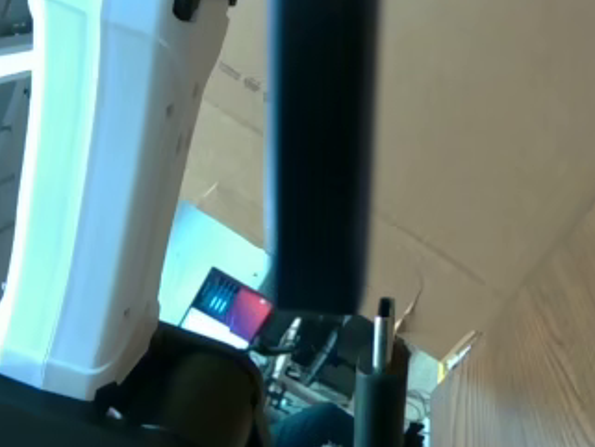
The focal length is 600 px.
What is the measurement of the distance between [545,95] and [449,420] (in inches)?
17.51

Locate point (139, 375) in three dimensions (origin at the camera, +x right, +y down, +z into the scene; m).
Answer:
(-0.075, 0.075, 0.304)

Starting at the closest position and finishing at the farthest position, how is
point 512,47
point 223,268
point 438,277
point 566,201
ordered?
point 512,47 < point 566,201 < point 438,277 < point 223,268

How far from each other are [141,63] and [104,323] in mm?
113

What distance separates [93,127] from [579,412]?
492 mm

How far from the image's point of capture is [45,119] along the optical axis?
0.24 meters

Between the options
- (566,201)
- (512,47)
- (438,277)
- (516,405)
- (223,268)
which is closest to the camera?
(516,405)

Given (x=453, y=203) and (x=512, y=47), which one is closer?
(x=512, y=47)

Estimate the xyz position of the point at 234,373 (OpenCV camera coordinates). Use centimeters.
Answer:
(-3.3, 8.1, 32.8)

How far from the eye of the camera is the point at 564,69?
0.71 meters

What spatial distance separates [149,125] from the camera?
240 mm

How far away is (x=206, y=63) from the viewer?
10.03 inches

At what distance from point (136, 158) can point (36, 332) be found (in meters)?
0.09

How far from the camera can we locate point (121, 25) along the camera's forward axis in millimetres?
225

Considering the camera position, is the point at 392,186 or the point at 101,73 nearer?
the point at 101,73

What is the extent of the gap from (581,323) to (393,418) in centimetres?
61.4

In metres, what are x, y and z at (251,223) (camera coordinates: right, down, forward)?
(-0.063, 0.001, 0.896)

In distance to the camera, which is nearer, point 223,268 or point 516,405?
point 516,405

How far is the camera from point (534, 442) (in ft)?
1.85

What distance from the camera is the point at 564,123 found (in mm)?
738

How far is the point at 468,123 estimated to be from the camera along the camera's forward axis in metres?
0.76

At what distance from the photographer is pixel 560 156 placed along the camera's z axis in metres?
0.75
